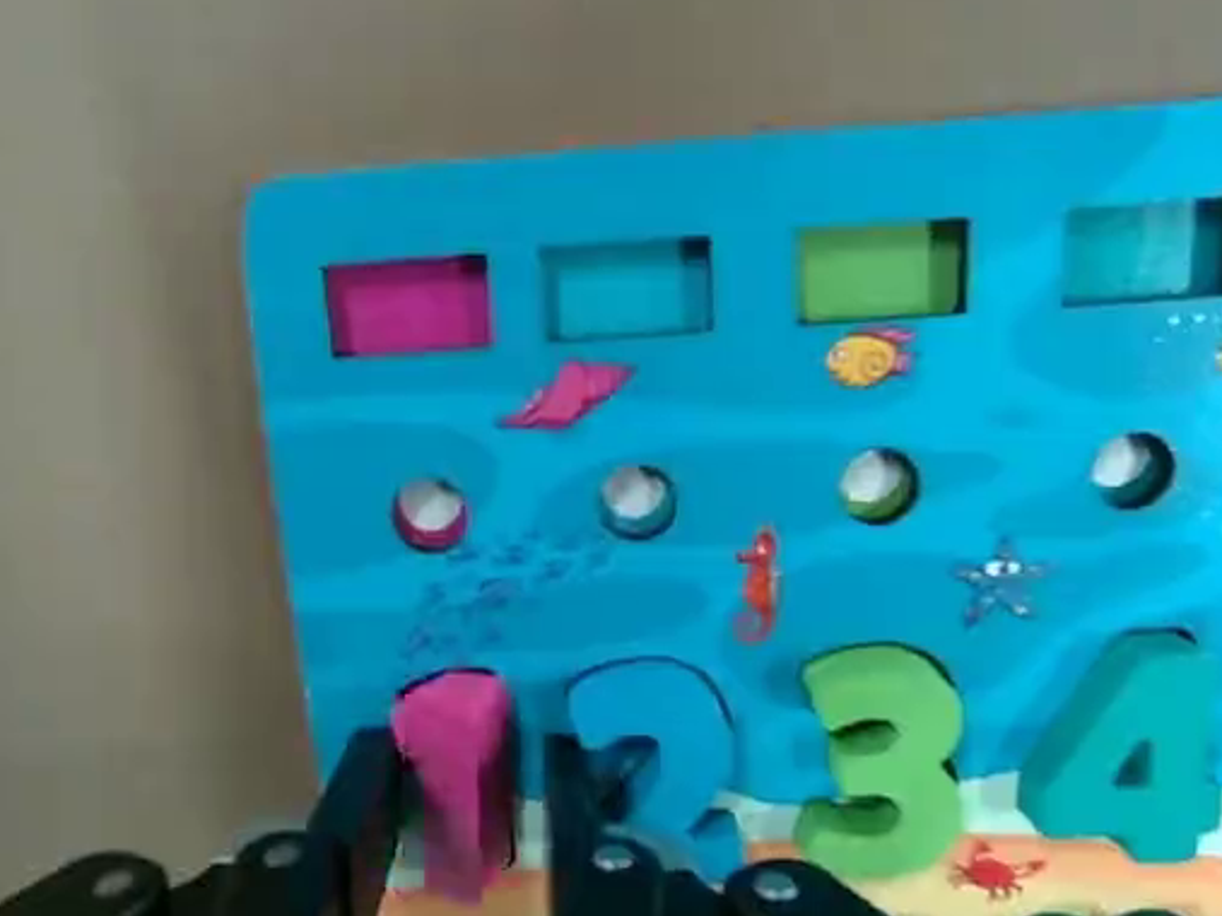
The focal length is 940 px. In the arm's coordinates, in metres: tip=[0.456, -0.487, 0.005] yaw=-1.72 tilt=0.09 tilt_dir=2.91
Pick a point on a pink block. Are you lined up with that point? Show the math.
Pink block: pixel (454, 717)
Spot straight below the gripper: (475, 779)
Offset right in the picture ~ -0.002 m
Offset up in the picture ~ 0.016 m
Picture right, in the arm's axes = (cos(yaw), sin(yaw)) = (cos(-1.72), sin(-1.72)) = (-0.149, -0.989)
Picture up, in the arm's axes = (-sin(yaw), cos(yaw)) = (0.989, -0.149)
Move = offset right * picture right + offset up * picture up = -0.002 * (-0.149, -0.989) + 0.016 * (0.989, -0.149) = (0.016, 0.000) m
New position = tip + move = (0.456, -0.487) + (0.016, 0.000) = (0.472, -0.487) m
Length of the move = sqrt(0.016**2 + 0.000**2) = 0.016 m
Lined up (within 0.02 m)? 0.016 < 0.02, so yes
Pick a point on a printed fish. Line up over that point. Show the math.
Printed fish: pixel (866, 355)
Spot straight below the gripper: (475, 779)
Offset right in the picture ~ 0.062 m
Offset up in the picture ~ 0.070 m
Picture right, in the arm's axes = (cos(yaw), sin(yaw)) = (cos(-1.72), sin(-1.72)) = (-0.149, -0.989)
Picture up, in the arm's axes = (-sin(yaw), cos(yaw)) = (0.989, -0.149)
Move = offset right * picture right + offset up * picture up = 0.062 * (-0.149, -0.989) + 0.070 * (0.989, -0.149) = (0.060, -0.072) m
New position = tip + move = (0.456, -0.487) + (0.060, -0.072) = (0.516, -0.559) m
Length of the move = sqrt(0.060**2 + (-0.072)**2) = 0.094 m
Lined up already (within 0.02 m)? 0.094 >= 0.02, so no
